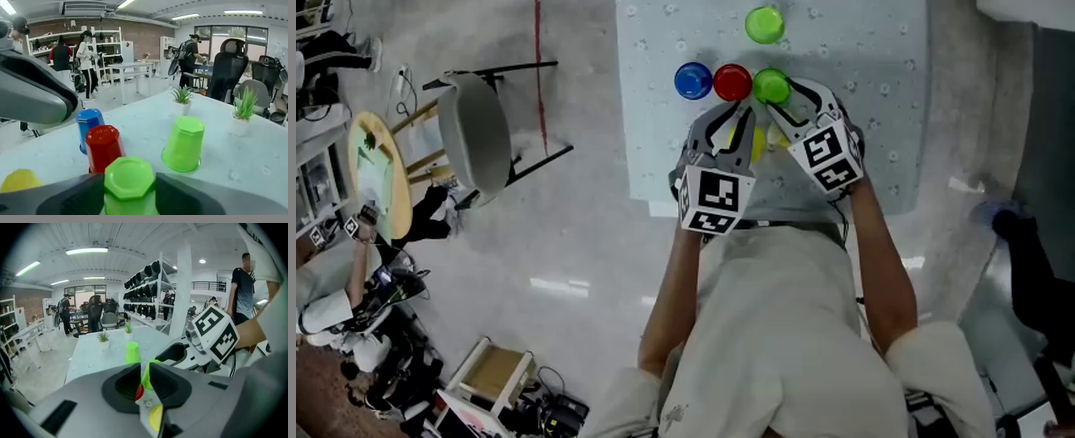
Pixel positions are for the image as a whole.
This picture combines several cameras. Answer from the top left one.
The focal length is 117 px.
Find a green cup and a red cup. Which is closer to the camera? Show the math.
Green cup: at (131, 192), depth ≈ 8.7 cm
Red cup: at (104, 147), depth ≈ 14.2 cm
Depths: 8.7 < 14.2
Answer: green cup
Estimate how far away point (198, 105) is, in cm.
39.9
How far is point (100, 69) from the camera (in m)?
3.815
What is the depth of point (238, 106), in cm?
23.0
